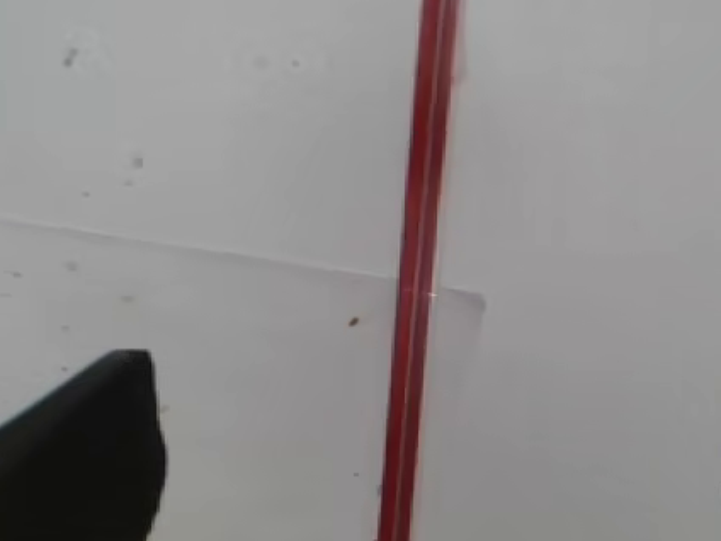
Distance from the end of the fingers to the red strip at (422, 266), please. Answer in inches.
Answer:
That's about 5.4 inches.
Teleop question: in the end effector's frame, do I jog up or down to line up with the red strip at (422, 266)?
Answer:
Move down.
